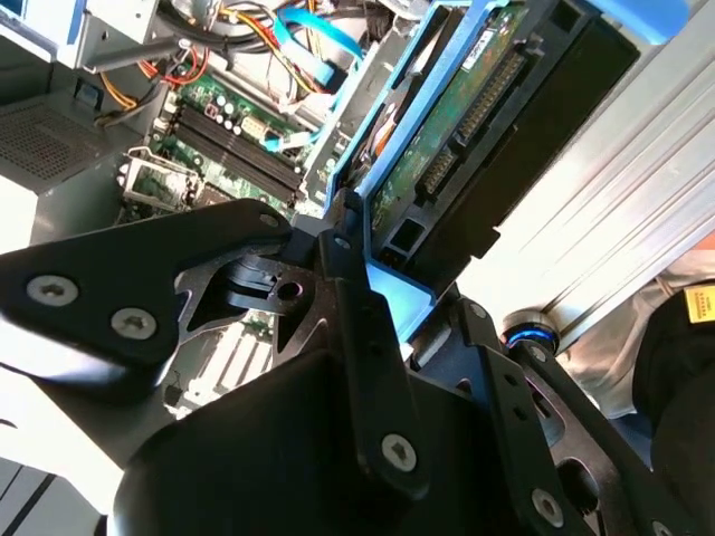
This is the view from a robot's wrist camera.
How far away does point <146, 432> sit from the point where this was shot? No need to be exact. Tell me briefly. The distance from the camera to point <146, 432> is 7 centimetres.
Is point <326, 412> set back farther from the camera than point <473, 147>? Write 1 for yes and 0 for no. 0
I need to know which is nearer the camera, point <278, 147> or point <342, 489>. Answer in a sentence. Measured from the camera, the closer of point <278, 147> and point <342, 489> is point <342, 489>.
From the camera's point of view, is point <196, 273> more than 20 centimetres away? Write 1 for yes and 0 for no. 0
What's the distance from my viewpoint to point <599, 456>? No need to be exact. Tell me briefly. The picture puts point <599, 456> at a depth of 9 centimetres.
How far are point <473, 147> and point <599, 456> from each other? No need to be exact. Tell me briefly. The distance from point <473, 147> to point <599, 456> is 8 centimetres.
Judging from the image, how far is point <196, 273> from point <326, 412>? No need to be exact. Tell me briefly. Going straight from point <196, 273> to point <326, 412> covers 4 centimetres.
